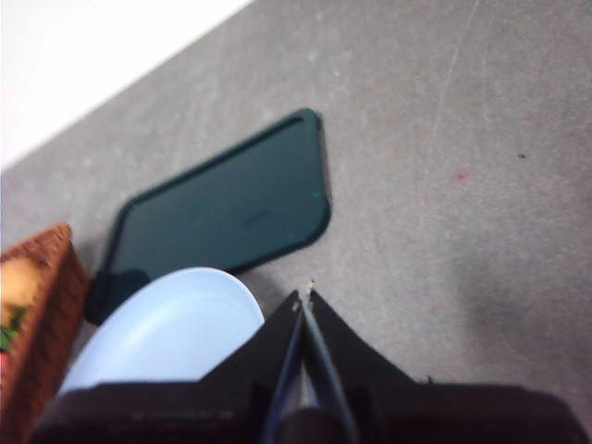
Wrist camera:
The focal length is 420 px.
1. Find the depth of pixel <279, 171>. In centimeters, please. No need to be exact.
approx. 37cm
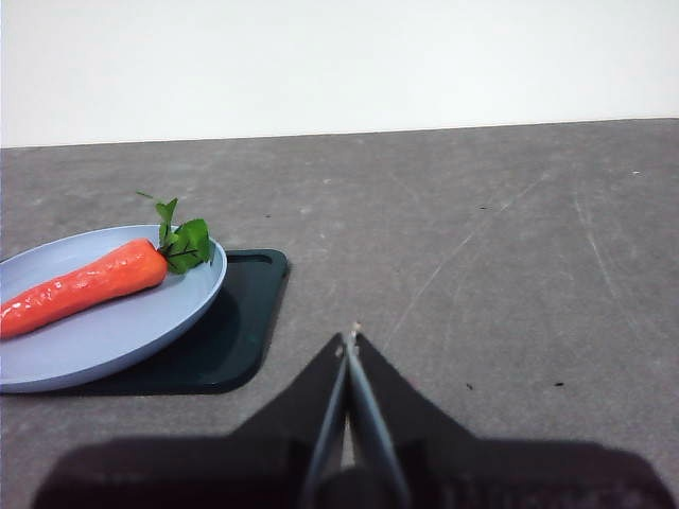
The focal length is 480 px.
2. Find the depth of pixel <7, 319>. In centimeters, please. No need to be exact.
approx. 32cm
